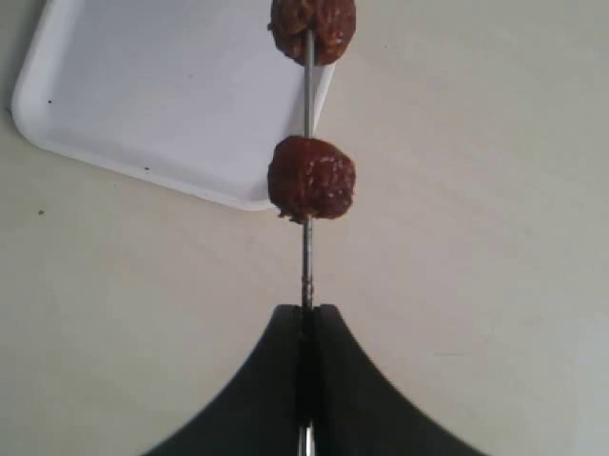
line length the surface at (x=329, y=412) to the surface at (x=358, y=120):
26 centimetres
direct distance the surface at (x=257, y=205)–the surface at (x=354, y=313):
9 centimetres
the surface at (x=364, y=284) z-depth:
30 centimetres
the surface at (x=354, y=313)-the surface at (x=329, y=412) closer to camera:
the surface at (x=329, y=412)
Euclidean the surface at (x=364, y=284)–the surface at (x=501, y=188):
11 centimetres
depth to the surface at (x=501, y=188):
31 centimetres
